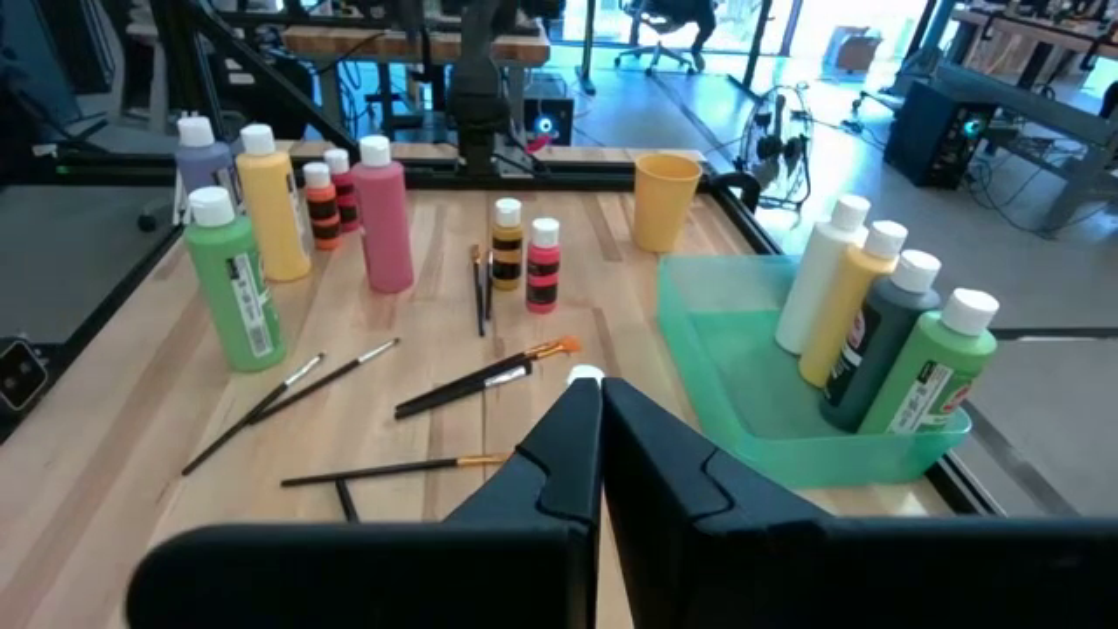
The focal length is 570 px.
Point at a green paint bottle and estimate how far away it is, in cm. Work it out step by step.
Pixel: (219, 233)
Edge pixels: (201, 287), (261, 270)
Span in pixels = √((261 − 201)² + (287 − 270)²) = 62 px
Physical span ≈ 4.9 cm
Depth = focal length × physical span ÷ span in pixels = 570 × 4.9 ÷ 62 = 45.0 cm
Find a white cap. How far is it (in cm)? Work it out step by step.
Pixel: (917, 264)
Edge pixels: (907, 291), (923, 252)
Span in pixels = √((923 − 907)² + (291 − 252)²) = 42 px
Physical span ≈ 3.1 cm
Depth = focal length × physical span ÷ span in pixels = 570 × 3.1 ÷ 42 = 42.1 cm
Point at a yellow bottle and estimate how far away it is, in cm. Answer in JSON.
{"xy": [867, 262], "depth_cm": 46.1}
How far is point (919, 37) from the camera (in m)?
3.679
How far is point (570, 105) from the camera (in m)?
2.357
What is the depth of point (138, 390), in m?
0.475
